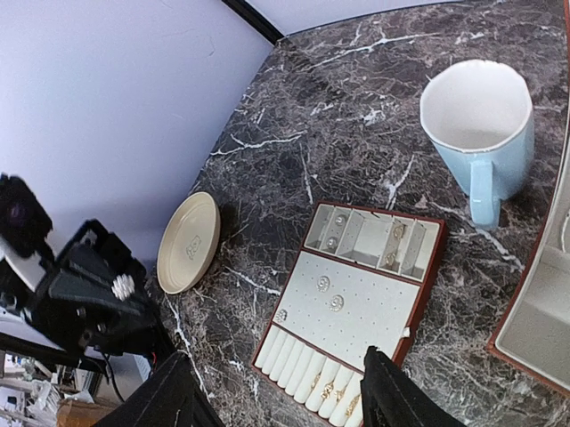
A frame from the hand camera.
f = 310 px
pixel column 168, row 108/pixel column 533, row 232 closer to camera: pixel column 533, row 232
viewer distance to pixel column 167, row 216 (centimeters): 70.1
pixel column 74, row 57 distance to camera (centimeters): 48.2
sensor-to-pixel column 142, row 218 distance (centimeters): 66.5
